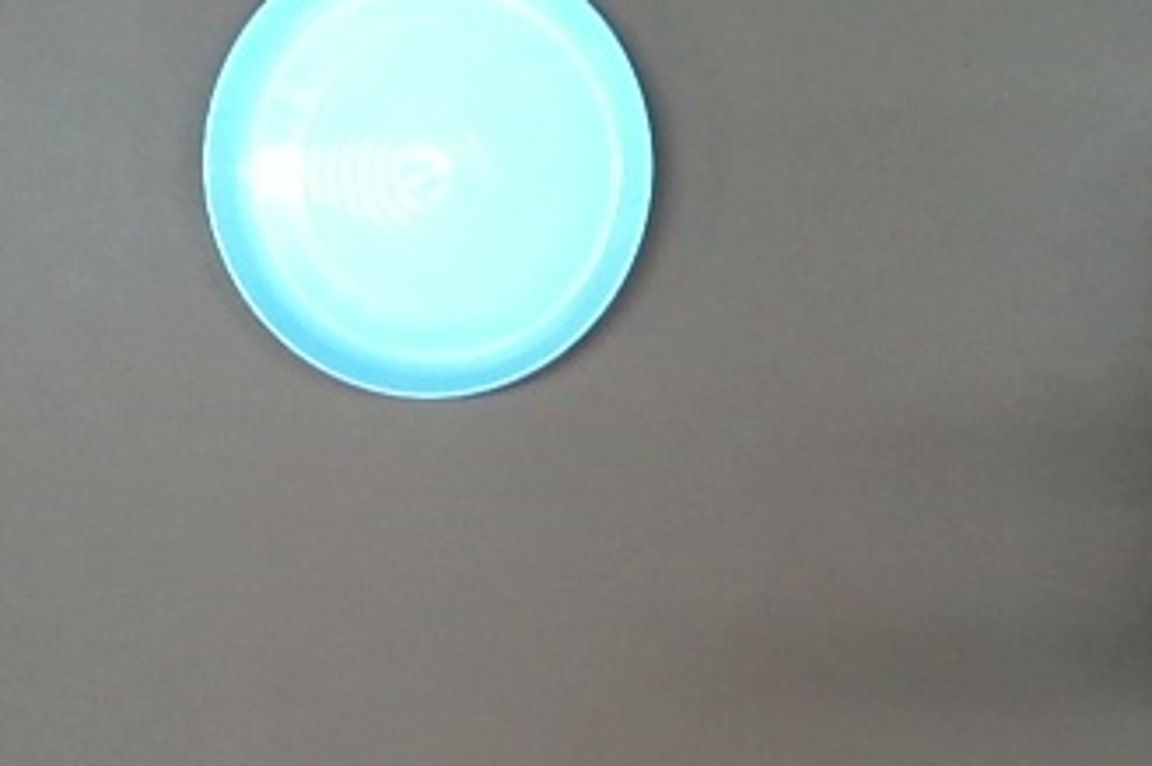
### How wide should I open the fingers to get around the blue plate?
0.185 metres

### What depth would a depth sensor at the camera report for the blue plate?
0.561 metres

